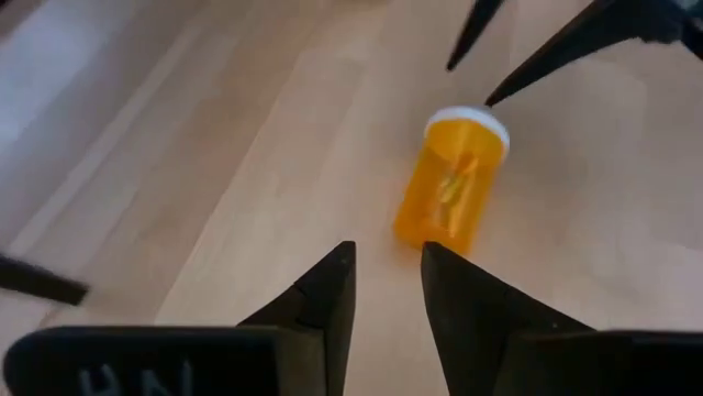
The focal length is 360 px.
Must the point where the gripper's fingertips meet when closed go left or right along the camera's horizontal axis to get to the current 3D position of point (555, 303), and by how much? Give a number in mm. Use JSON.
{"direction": "right", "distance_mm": 94}

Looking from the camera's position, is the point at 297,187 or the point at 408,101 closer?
the point at 297,187

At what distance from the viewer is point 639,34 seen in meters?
0.155

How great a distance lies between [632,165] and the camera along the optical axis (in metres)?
0.224

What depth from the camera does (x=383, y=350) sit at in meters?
0.171

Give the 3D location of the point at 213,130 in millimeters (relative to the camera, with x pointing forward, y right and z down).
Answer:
(233, -93, -47)

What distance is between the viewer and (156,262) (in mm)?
190

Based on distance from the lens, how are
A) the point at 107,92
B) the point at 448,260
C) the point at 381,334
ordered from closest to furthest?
the point at 448,260, the point at 381,334, the point at 107,92

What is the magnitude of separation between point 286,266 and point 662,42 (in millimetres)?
202

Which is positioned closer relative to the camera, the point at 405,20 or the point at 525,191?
the point at 525,191

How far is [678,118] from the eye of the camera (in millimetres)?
244

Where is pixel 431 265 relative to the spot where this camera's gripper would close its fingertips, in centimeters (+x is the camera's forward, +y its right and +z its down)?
(-1.8, 1.0, -0.3)

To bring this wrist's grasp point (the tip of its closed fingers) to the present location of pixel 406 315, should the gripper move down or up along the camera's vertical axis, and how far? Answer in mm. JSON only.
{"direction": "down", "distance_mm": 38}

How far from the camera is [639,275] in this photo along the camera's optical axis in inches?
7.47

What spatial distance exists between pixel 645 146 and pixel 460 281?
23.5 centimetres

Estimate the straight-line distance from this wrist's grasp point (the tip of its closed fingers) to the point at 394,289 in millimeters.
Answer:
81

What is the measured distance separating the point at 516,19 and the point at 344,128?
0.611 feet

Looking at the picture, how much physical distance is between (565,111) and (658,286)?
0.124 metres

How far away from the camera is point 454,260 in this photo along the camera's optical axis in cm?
9.0

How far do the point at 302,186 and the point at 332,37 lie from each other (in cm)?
13.7

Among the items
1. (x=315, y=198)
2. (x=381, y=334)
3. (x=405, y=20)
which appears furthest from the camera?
(x=405, y=20)

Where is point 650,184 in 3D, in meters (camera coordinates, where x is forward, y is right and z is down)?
(0.218, 0.183, -0.011)

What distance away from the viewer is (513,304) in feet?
0.218

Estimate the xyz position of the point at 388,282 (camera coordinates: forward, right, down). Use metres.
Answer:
(0.187, 0.018, 0.042)

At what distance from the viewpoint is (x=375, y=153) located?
0.226m

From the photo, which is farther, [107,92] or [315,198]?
[107,92]
